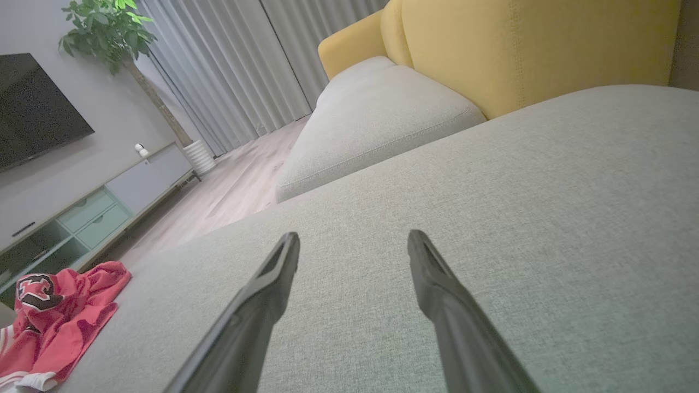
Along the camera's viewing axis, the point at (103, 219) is 194 centimeters out.
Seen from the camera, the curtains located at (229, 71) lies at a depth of 344 centimeters.
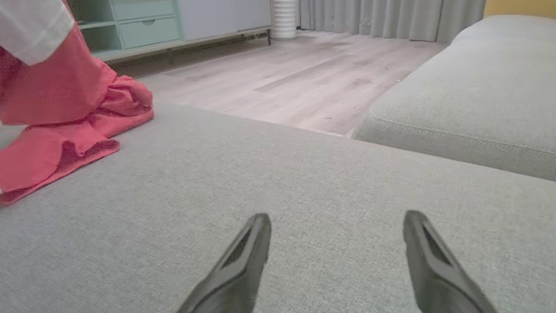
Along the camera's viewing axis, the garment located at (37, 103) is 42 centimeters out.
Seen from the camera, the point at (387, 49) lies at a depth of 304 centimeters.
